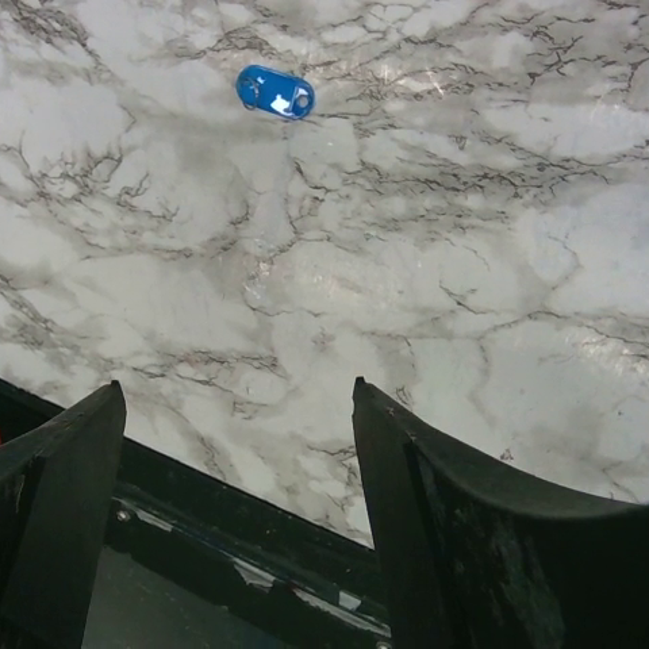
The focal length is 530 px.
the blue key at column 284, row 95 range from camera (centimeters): 30
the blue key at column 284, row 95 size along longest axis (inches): 2
